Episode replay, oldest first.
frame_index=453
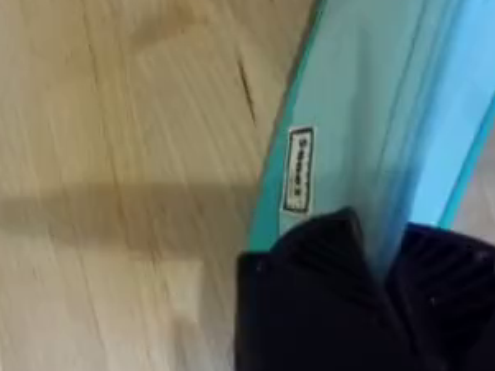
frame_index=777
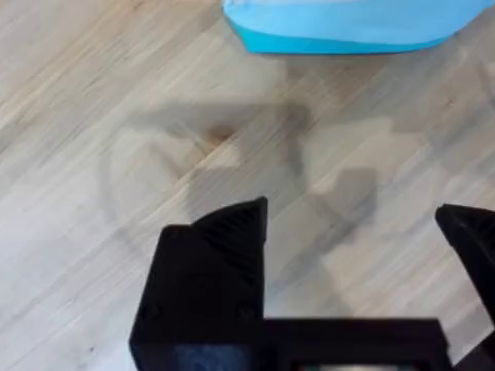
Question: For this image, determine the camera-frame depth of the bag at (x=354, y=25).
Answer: About 32.7 centimeters

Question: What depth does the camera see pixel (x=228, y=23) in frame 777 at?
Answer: About 36.8 centimeters

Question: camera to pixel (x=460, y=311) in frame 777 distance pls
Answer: About 40.3 centimeters

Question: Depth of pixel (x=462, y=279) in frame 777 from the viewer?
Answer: About 40.1 centimeters

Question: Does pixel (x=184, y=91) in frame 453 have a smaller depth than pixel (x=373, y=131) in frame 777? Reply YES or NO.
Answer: YES

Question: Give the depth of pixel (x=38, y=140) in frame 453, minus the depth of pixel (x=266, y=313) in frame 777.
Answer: -10.9 centimeters

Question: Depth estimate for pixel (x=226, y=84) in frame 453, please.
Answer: About 28.1 centimeters

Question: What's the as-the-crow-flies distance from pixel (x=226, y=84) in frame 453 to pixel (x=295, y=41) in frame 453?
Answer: About 3.8 centimeters

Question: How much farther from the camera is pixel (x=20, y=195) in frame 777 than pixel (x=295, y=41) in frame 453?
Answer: 8.0 centimeters

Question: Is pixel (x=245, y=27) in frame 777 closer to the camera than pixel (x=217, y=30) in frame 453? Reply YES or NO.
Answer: NO

